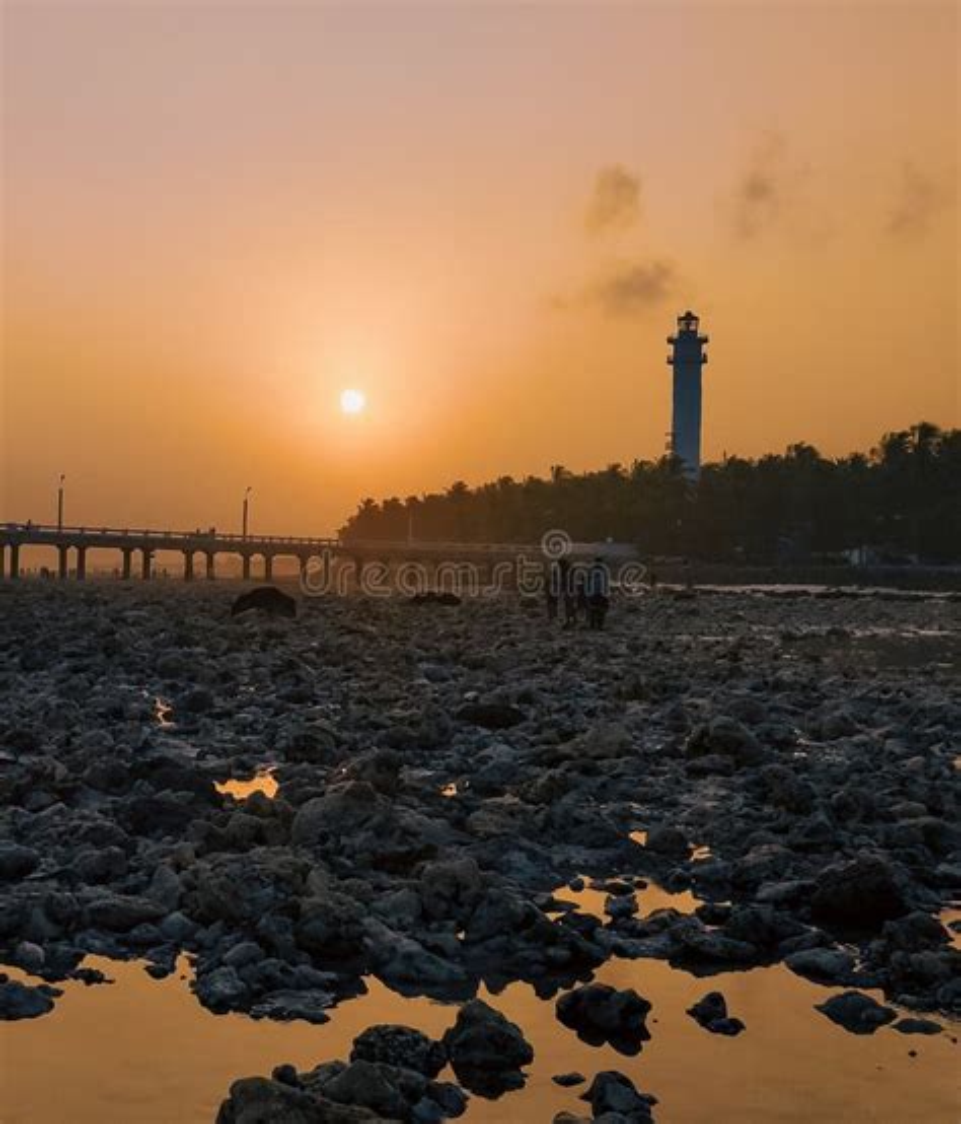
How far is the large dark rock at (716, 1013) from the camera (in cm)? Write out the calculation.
Edges: (705, 993), (737, 1035)
True span: about 24.5 cm
Span in pixels = sqrt((737 - 705)^2 + (1035 - 993)^2) = 53 px
Focal length: about 1310 px
Depth = focal length * true span / span in pixels = 1310 * 24.5 / 53 = 605.6 cm
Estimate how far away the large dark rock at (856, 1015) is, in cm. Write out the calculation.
Edges: (816, 1006), (896, 1016)
True span: about 38.2 cm
Span in pixels = sqrt((896 - 816)^2 + (1016 - 1006)^2) = 81 px
Depth = focal length * true span / span in pixels = 1310 * 38.2 / 81 = 617.8 cm
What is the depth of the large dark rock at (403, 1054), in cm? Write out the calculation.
Edges: (354, 1038), (446, 1058)
True span: about 38.9 cm
Span in pixels = sqrt((446 - 354)^2 + (1058 - 1038)^2) = 94 px
Depth = focal length * true span / span in pixels = 1310 * 38.9 / 94 = 542.1 cm
